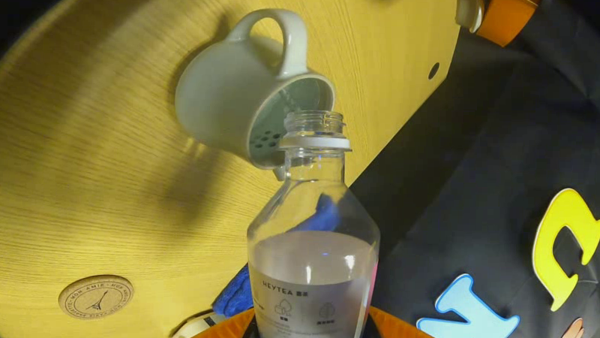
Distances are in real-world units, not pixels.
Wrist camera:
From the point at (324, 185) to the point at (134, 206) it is 16.6 cm.
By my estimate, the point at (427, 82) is 45.5 cm from the camera.
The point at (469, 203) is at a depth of 43.0 cm.
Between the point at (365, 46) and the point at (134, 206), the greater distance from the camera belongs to the point at (365, 46).
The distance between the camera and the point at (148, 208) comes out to 17.7 cm.
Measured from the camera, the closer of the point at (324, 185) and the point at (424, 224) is the point at (324, 185).
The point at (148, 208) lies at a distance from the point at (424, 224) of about 49.1 cm.
